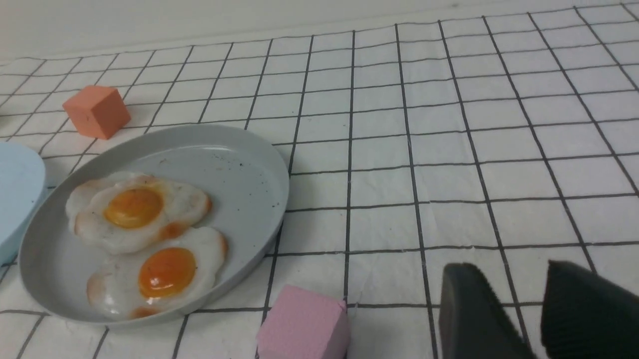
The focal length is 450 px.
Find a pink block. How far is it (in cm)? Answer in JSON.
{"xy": [302, 324], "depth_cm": 21.8}
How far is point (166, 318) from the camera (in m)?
0.260
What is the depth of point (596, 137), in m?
0.341
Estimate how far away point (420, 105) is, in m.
0.398
